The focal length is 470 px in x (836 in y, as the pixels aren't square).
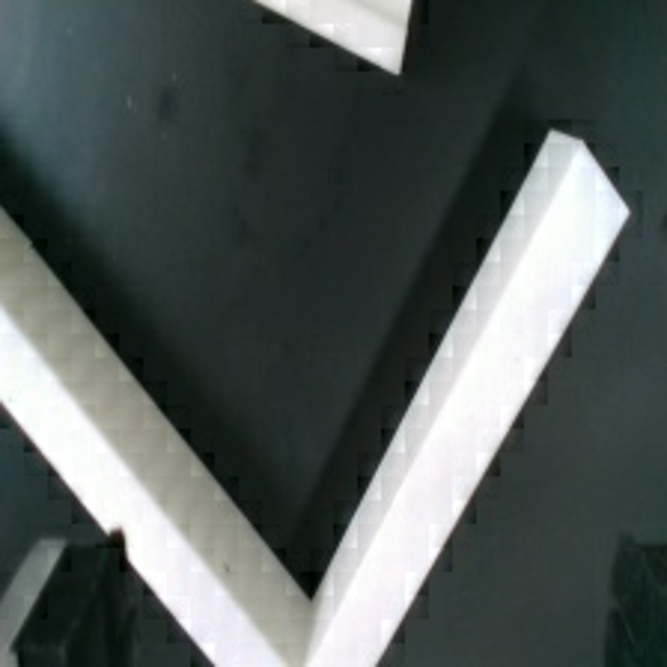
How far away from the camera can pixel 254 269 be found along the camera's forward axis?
192 mm

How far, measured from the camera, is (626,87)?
6.67 inches

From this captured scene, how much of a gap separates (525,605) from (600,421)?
55 mm

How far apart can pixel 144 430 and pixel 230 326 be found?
0.04m

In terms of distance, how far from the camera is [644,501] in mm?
195

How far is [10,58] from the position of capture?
0.18m

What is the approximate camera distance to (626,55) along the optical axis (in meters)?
0.17

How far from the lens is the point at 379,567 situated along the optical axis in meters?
0.18

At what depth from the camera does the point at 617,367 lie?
187 millimetres

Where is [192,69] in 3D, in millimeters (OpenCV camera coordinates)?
(-56, -56, 181)

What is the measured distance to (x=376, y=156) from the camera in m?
0.18

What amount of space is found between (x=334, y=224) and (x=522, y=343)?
7.4 centimetres

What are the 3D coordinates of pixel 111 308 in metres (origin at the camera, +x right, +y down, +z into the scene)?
(-0.096, -0.005, 0.200)

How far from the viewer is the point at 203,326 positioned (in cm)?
19.8

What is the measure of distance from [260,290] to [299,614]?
0.08 meters

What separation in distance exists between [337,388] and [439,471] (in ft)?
0.16

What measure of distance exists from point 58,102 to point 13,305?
0.05 m

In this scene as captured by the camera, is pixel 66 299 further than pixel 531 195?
Yes

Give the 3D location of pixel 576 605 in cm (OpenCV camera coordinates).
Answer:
(10.3, 6.8, 20.5)
